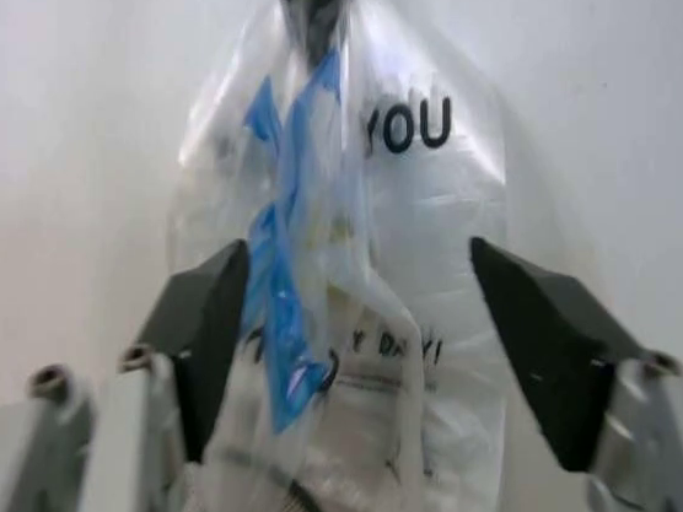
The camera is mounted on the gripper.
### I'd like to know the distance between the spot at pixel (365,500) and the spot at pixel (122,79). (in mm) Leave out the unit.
462

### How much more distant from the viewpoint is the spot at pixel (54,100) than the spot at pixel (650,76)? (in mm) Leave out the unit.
205

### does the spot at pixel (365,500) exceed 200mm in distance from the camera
yes

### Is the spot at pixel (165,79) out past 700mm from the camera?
no

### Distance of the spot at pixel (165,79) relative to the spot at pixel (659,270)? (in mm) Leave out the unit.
508

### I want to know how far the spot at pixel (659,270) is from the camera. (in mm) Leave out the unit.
326

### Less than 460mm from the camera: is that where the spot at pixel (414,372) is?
yes

